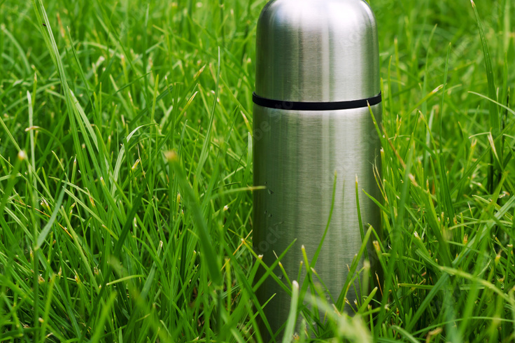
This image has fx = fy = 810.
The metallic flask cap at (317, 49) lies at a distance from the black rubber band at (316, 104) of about 3.0 cm.
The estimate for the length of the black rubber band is 7.0 cm.
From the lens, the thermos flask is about 45.3 cm away.
